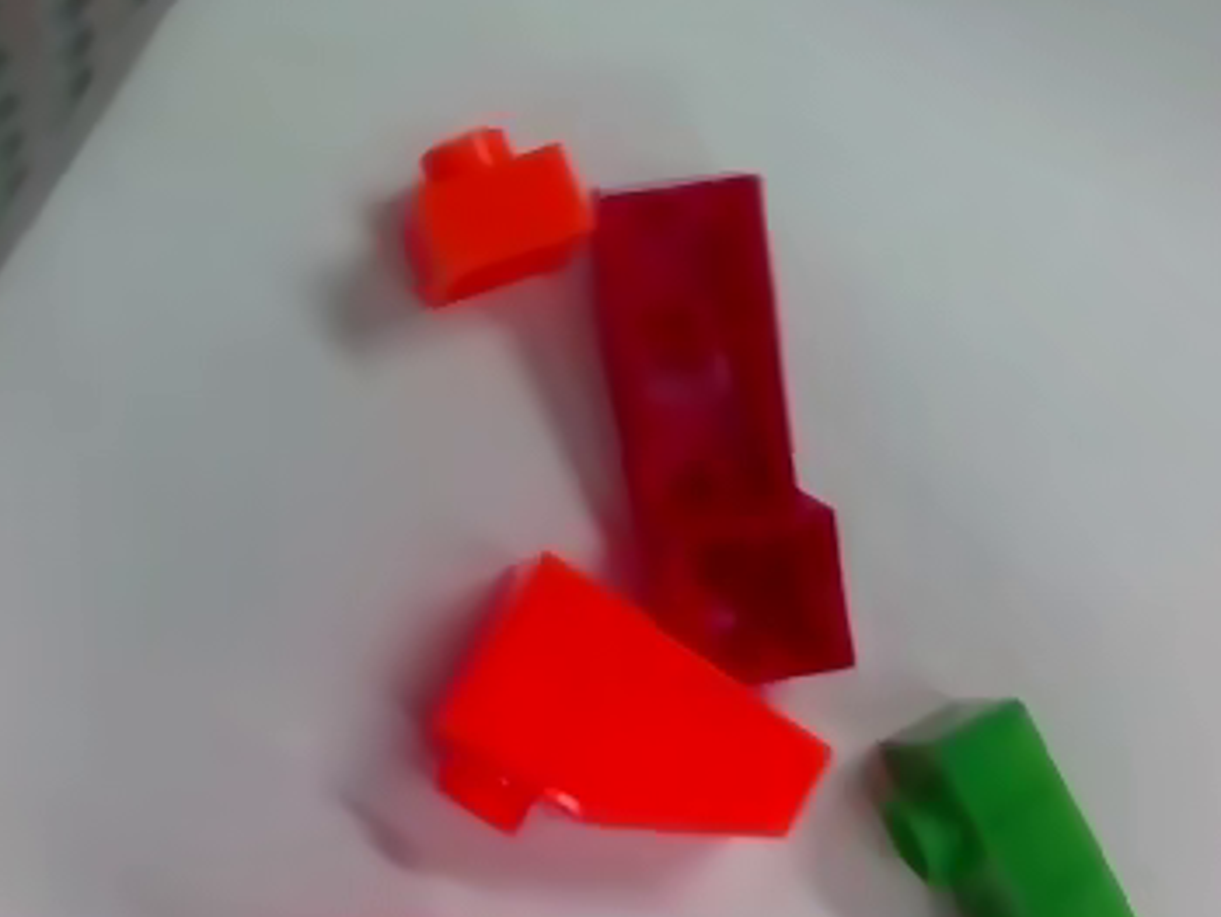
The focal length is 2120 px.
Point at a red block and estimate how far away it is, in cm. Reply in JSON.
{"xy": [608, 702], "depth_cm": 19.2}
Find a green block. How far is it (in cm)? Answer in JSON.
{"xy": [1020, 873], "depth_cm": 18.7}
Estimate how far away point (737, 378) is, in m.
0.207
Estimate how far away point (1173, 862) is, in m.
0.206
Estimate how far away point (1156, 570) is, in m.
0.213
